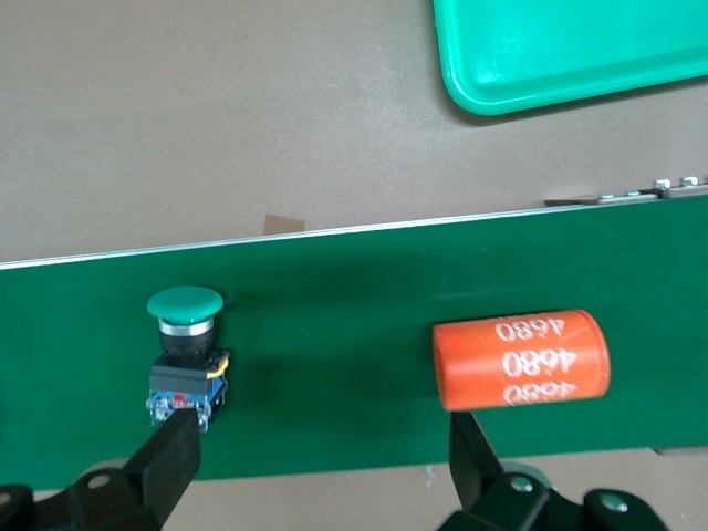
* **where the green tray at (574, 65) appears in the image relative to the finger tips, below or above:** above
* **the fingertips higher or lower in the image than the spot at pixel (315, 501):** higher
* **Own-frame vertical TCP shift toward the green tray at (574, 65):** up
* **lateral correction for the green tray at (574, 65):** right
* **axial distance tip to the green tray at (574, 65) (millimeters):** 142
